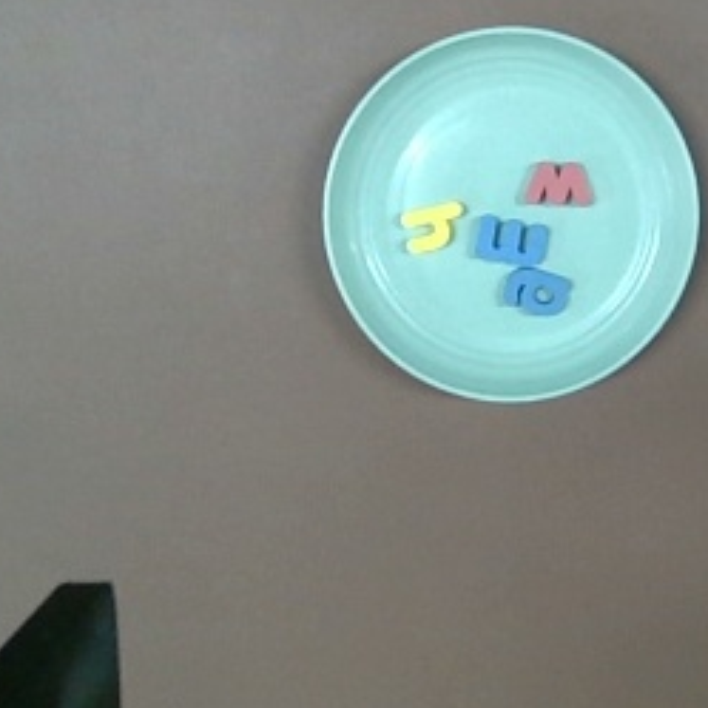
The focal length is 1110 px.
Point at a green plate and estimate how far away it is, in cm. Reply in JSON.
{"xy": [513, 126], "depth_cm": 60.2}
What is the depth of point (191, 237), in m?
0.613
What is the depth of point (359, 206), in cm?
59.8
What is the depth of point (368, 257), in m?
0.602
